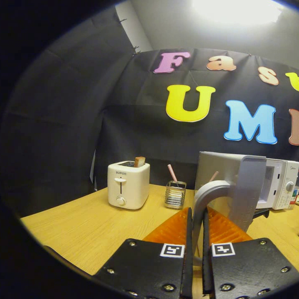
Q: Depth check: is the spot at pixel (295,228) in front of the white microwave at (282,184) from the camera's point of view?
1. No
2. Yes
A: 2.
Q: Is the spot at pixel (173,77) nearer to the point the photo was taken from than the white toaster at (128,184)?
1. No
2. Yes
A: 1.
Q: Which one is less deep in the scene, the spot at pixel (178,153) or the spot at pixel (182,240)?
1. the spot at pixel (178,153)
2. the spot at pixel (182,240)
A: 2.
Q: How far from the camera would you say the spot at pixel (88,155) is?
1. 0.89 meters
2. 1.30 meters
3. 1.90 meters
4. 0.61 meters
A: 1.
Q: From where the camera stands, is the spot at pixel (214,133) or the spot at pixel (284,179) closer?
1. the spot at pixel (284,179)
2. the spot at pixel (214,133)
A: 1.
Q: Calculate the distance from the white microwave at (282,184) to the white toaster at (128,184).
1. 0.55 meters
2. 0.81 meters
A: 1.
